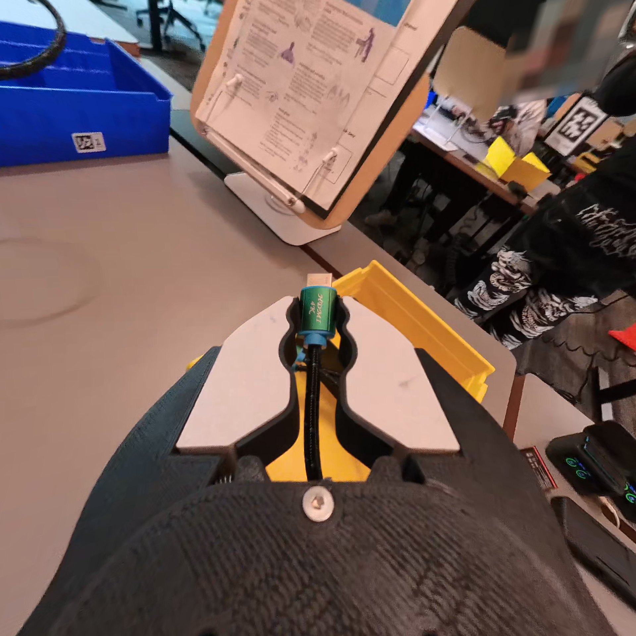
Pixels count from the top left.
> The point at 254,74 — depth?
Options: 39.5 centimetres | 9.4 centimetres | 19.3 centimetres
39.5 centimetres
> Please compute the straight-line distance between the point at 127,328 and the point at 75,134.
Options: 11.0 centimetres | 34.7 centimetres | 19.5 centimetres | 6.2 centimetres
34.7 centimetres
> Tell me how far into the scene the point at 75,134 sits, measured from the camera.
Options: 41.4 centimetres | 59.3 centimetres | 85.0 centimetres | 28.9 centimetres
41.4 centimetres
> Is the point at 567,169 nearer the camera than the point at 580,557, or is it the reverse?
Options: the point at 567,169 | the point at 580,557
the point at 580,557
